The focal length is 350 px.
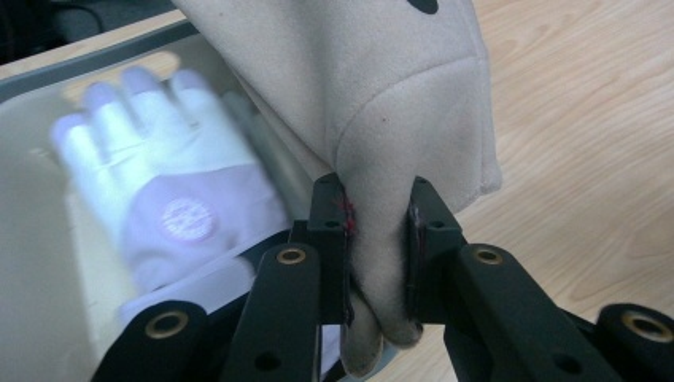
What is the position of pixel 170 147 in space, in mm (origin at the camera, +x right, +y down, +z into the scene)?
(-103, -27, 212)

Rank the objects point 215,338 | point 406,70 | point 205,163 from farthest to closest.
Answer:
point 205,163, point 406,70, point 215,338

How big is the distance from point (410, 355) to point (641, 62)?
374 mm

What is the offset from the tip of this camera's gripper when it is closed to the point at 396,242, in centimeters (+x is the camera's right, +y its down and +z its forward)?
(0.6, 0.6, -2.5)

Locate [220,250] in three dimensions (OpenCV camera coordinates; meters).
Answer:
(-0.064, 0.032, 0.188)

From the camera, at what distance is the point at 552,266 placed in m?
0.247

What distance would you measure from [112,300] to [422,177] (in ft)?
0.793

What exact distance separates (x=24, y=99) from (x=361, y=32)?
0.877 ft

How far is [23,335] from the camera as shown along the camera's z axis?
0.593ft

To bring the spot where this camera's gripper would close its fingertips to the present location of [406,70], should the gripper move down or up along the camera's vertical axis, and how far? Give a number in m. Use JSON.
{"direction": "up", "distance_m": 0.038}

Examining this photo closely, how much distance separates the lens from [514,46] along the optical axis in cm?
36.6

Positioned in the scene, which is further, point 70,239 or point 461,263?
point 70,239

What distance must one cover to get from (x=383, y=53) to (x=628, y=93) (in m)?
0.363

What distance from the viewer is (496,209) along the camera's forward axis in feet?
0.889

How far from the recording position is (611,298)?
23.5cm

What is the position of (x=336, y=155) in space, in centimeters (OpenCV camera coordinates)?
(0.0, -1.0, 9.8)

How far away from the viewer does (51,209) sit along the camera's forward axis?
0.256 metres

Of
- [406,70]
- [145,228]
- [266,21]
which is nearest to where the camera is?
[406,70]

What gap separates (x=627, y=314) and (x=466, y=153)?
0.195 ft

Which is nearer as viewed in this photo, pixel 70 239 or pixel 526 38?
pixel 70 239

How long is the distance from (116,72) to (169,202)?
130 mm

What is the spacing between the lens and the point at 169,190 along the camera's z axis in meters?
0.200

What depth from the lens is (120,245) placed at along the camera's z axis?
0.193m

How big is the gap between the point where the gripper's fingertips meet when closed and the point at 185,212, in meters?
0.126

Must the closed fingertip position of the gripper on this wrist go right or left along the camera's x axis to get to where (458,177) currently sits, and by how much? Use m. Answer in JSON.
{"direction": "right", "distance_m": 0.028}

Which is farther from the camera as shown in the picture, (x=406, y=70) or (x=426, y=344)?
(x=426, y=344)

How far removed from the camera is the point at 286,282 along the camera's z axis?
0.063 meters
